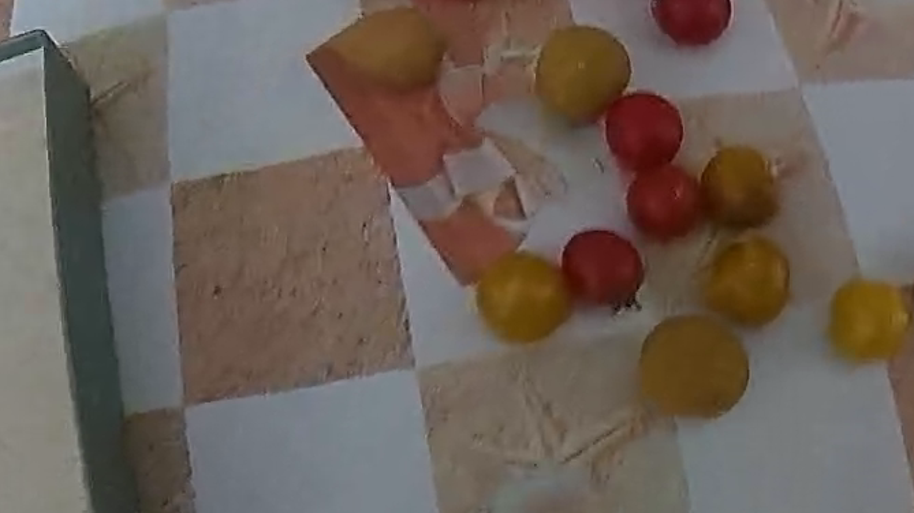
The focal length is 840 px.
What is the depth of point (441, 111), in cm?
23.5
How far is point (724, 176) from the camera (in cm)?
20.6
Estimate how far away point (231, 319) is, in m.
0.23
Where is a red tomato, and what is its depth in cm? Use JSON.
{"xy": [604, 269], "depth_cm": 20.6}
